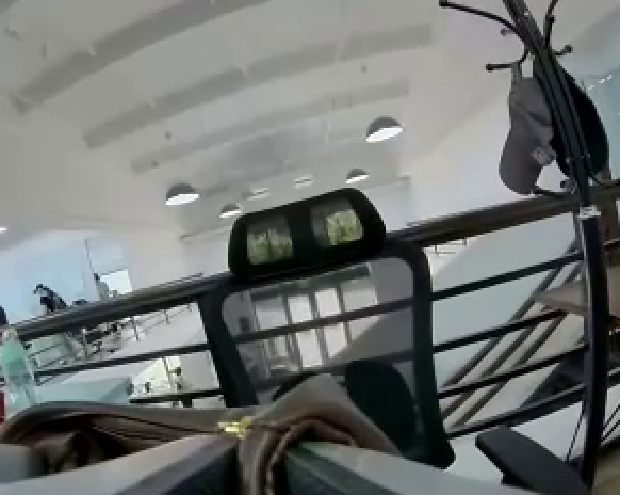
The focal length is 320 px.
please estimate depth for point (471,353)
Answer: 250.6 centimeters
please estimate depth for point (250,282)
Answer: 73.1 centimeters
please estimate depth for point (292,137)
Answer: 528.1 centimeters
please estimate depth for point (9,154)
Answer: 336.5 centimeters
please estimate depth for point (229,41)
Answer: 346.1 centimeters
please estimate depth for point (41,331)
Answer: 101.6 centimeters
